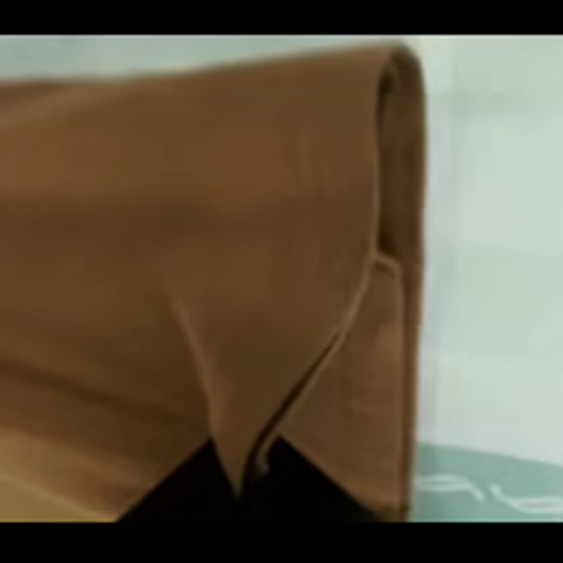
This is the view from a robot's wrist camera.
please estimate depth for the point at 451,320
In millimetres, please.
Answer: It's 227 millimetres away.
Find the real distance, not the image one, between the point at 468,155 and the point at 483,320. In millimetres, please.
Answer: About 56 millimetres.
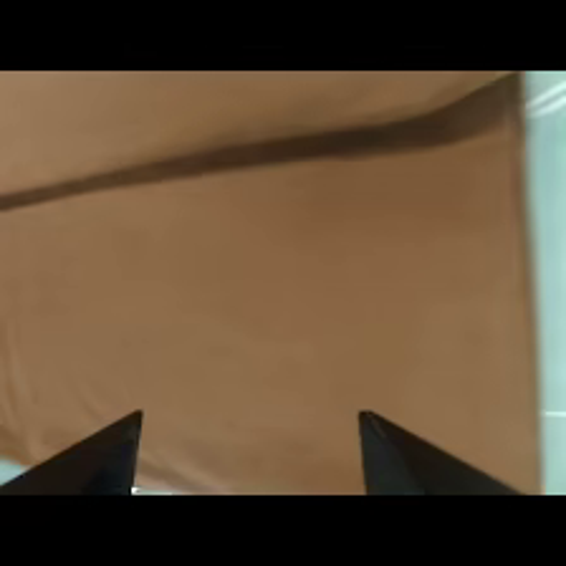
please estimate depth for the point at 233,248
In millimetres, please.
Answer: It's 288 millimetres away.
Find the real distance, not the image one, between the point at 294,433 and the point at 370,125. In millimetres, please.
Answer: About 155 millimetres.
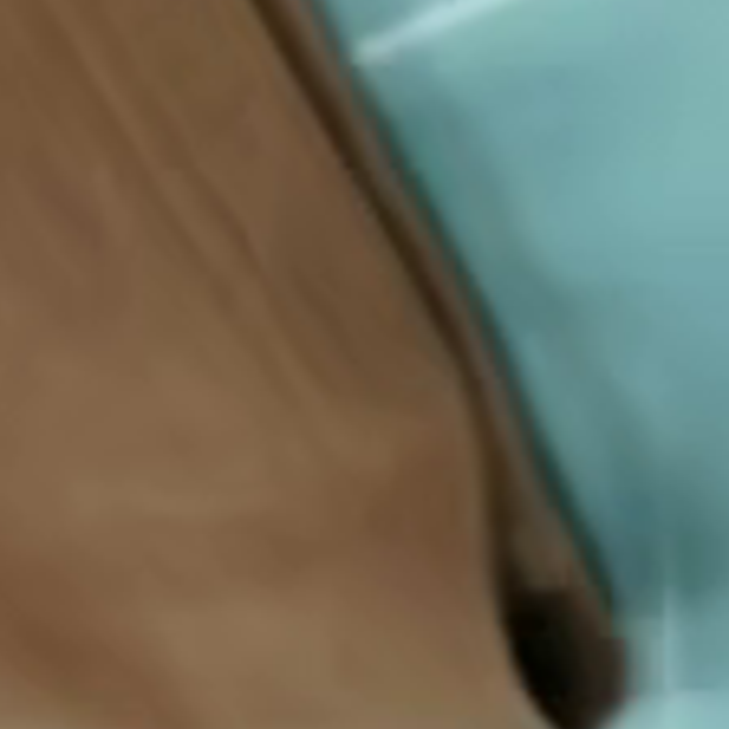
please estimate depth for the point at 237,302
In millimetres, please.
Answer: It's 171 millimetres away.
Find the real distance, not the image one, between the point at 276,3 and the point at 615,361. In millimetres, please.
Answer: About 50 millimetres.
